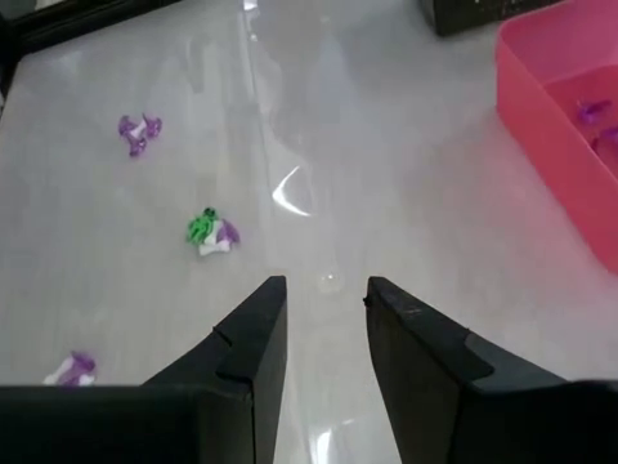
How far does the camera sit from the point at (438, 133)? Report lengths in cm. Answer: Roughly 33.6 centimeters.
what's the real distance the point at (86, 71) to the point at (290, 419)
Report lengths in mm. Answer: That's roughly 473 millimeters.
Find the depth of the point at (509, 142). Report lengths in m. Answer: It's about 0.318 meters away.
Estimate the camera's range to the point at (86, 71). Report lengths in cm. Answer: Close to 49.8 centimeters.
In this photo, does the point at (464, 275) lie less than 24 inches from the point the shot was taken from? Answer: Yes.
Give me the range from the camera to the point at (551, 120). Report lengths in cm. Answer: I'd say 25.1 centimeters.
